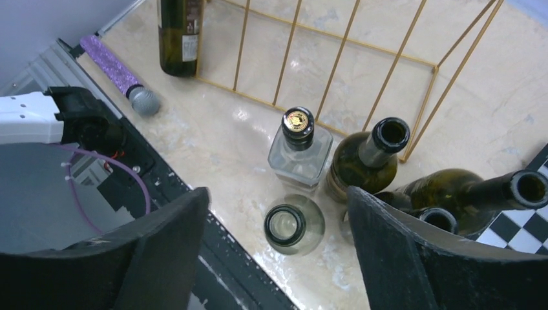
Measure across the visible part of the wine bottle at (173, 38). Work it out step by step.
Actual span ≈ 6.9 cm
Endpoints: (159, 38), (198, 38)
Apparent span = 198 - 159 = 39 px
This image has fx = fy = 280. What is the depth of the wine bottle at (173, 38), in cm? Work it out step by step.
Distance = focal length · actual span / apparent span = 280 · 6.9 / 39 = 49.5 cm
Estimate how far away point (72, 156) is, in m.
0.552
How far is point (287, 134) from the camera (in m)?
0.245
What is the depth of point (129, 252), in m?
0.068
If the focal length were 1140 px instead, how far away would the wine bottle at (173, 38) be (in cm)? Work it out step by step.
Distance = focal length · actual span / apparent span = 1140 · 6.9 / 39 = 201.7 cm
